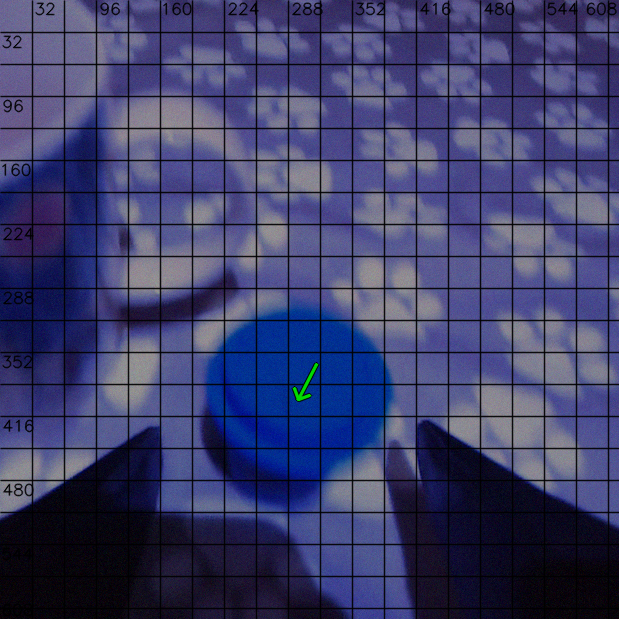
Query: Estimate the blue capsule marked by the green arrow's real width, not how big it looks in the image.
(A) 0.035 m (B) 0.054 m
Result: (A)
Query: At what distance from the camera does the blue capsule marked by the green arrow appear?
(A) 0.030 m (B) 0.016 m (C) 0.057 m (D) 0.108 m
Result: (D)
